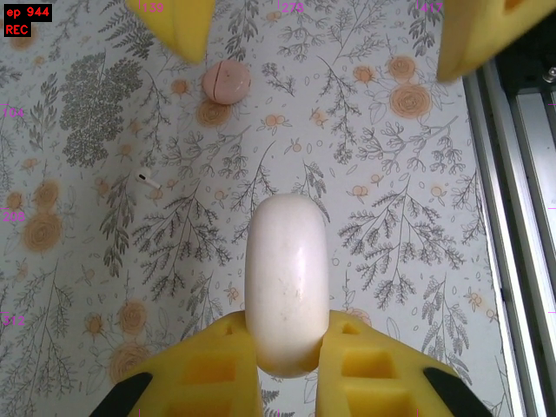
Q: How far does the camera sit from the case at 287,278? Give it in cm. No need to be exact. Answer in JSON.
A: {"answer_cm": 8}
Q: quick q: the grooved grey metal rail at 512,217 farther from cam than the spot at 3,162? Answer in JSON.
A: {"answer": false}
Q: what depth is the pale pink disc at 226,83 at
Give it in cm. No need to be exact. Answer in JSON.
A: {"answer_cm": 35}
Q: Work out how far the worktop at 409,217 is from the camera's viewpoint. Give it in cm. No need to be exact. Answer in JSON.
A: {"answer_cm": 30}
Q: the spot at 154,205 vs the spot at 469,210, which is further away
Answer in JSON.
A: {"answer": "spot at 154,205"}
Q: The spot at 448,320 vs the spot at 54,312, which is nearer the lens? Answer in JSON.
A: {"answer": "spot at 448,320"}
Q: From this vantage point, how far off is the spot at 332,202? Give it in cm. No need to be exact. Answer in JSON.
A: {"answer_cm": 31}
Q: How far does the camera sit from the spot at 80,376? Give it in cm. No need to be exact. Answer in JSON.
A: {"answer_cm": 30}
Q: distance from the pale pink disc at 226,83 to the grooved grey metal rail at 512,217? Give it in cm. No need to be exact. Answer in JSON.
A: {"answer_cm": 30}
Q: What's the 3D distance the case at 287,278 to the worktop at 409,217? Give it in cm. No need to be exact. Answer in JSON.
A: {"answer_cm": 25}
